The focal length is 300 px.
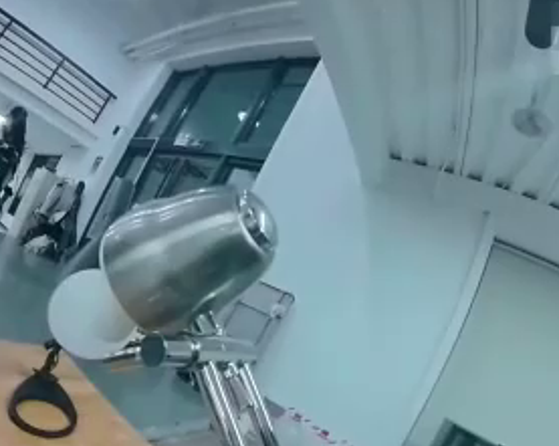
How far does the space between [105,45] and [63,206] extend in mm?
3295

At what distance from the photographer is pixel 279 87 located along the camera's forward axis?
14.953 ft

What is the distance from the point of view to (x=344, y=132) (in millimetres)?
3316

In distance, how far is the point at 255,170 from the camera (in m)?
4.030

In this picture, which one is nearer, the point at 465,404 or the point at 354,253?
the point at 465,404

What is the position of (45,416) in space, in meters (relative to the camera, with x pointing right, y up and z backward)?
(-0.461, -0.354, -0.407)

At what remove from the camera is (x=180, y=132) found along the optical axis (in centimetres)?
492.5

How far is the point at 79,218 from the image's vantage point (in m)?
4.775

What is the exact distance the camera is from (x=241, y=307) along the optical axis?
276.5 cm

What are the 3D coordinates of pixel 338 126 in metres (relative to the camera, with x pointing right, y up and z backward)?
(0.625, 1.047, -3.379)

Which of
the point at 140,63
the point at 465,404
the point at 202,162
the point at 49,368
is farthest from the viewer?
the point at 140,63

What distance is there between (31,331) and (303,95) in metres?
3.734

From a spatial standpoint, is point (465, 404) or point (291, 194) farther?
point (291, 194)

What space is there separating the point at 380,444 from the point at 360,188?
7.371ft

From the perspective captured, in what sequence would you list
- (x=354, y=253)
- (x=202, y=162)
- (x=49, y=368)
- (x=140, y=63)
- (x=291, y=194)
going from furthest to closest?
(x=140, y=63), (x=202, y=162), (x=291, y=194), (x=354, y=253), (x=49, y=368)

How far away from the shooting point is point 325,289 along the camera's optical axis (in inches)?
103.32

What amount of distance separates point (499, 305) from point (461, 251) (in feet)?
1.786

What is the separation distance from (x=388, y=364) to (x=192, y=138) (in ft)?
13.571

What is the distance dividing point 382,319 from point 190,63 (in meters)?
5.519

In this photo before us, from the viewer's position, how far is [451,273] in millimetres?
2350

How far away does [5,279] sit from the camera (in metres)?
2.423

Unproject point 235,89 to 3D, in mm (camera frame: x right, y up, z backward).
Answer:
(-658, 2140, -4903)

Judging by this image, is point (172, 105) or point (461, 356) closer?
point (461, 356)
